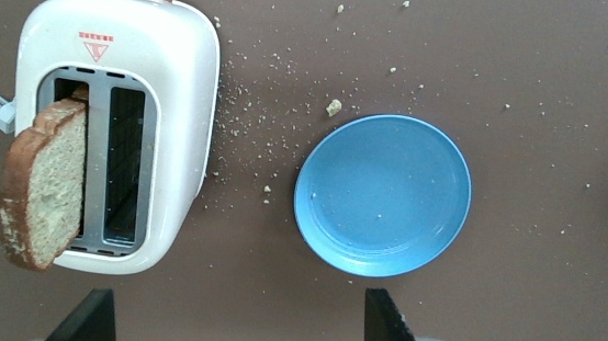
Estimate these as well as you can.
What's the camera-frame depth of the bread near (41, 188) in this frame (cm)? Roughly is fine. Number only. 27
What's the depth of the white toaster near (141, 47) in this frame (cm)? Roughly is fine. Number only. 29
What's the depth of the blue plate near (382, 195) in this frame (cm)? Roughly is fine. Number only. 49
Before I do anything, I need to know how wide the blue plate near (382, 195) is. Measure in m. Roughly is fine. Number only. 0.20
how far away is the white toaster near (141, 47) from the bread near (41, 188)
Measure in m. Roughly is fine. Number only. 0.11
